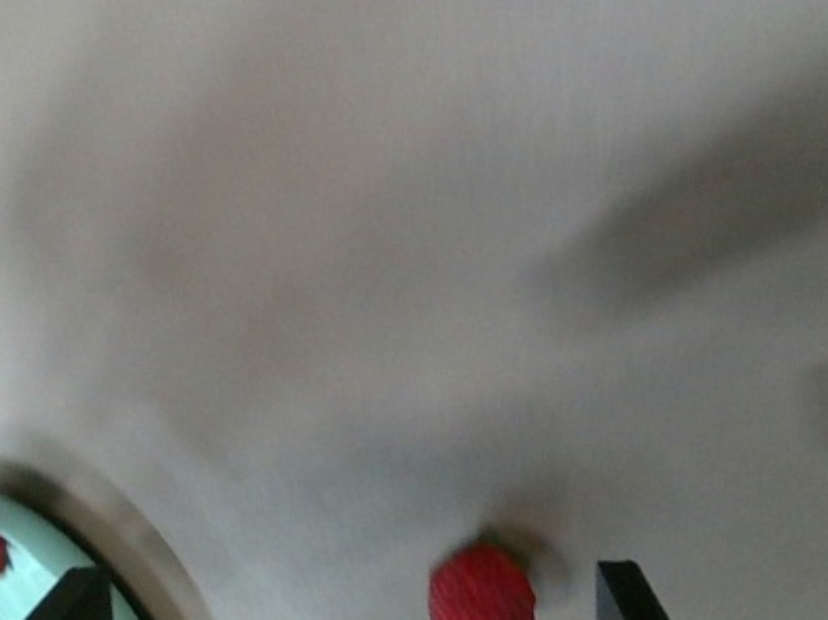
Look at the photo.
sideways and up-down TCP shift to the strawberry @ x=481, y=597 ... Right: 3.2 cm; down: 4.1 cm.
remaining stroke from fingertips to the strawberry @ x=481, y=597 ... 6.9 cm.
